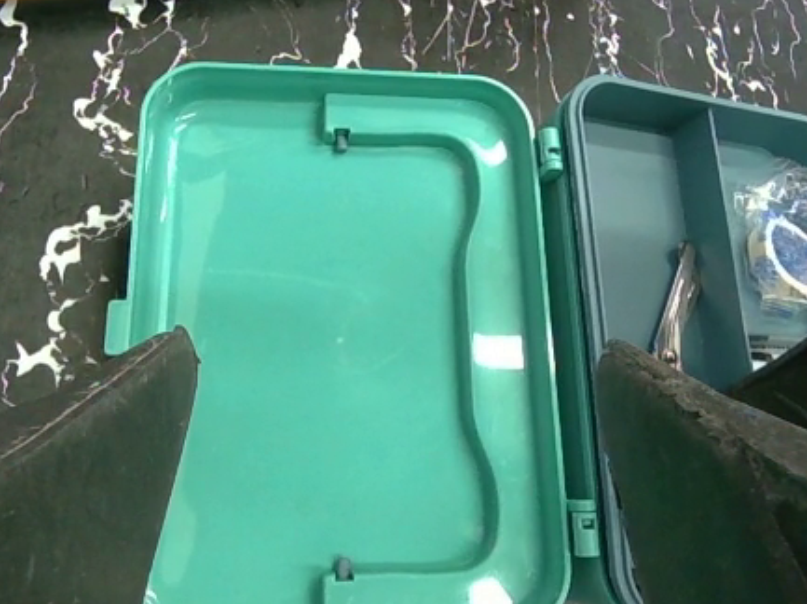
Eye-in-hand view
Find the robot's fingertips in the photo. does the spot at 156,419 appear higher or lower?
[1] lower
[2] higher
1
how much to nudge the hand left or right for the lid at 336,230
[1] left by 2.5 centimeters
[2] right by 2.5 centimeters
1
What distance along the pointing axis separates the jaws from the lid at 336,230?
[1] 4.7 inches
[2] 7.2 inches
1
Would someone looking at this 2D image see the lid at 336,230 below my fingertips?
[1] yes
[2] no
2
